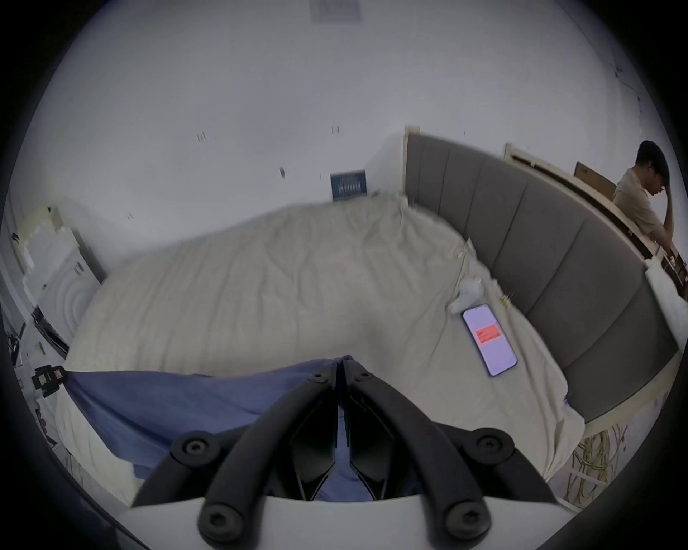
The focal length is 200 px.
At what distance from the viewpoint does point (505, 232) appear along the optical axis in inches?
15.27

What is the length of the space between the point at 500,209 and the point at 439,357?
378 mm

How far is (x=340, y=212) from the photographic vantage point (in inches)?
32.60

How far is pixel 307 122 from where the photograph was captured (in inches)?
28.39

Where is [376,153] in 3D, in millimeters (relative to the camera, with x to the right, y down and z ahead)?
(157, -596, 873)

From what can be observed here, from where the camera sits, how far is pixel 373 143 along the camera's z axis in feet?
2.75

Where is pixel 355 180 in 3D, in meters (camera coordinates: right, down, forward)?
(0.057, -0.476, 0.950)

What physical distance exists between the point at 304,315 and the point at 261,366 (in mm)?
151

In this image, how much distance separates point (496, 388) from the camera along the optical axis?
281 millimetres

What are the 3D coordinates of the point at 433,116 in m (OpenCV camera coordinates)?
(0.454, -0.813, 0.764)

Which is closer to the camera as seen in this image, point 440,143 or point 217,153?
point 440,143

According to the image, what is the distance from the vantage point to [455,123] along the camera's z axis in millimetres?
793

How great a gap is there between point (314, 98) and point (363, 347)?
3.131 feet

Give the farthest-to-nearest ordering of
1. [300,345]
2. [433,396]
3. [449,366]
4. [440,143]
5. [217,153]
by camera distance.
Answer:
[217,153]
[440,143]
[300,345]
[449,366]
[433,396]

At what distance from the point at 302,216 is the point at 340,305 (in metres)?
0.51

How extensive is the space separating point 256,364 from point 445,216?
2.342 feet

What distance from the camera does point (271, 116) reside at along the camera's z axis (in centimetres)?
66.7

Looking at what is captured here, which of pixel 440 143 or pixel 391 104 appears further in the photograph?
pixel 391 104

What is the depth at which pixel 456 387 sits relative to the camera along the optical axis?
0.30 metres

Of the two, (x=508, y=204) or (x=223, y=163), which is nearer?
(x=508, y=204)

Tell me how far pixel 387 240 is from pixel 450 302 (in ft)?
0.94

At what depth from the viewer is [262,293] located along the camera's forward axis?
0.52 meters

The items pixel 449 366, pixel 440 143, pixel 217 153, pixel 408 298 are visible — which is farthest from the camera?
pixel 217 153
